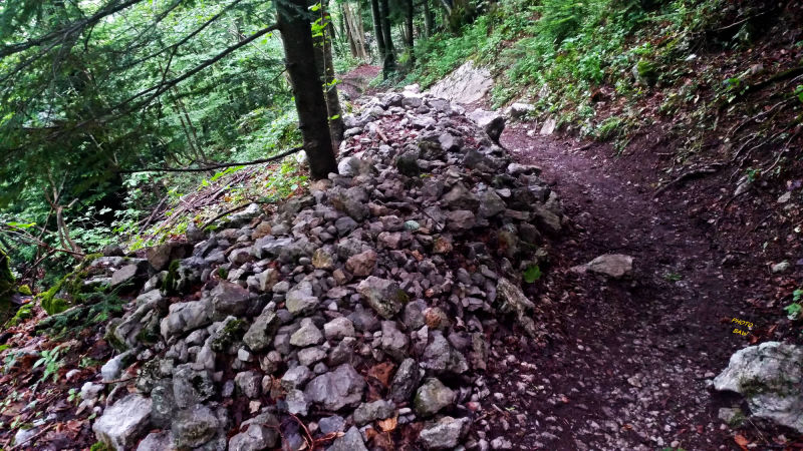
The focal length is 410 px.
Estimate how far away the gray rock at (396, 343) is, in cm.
316.0
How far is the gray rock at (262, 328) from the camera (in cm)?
311.5
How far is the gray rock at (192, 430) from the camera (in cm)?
270.9
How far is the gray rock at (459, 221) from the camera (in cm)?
454.7
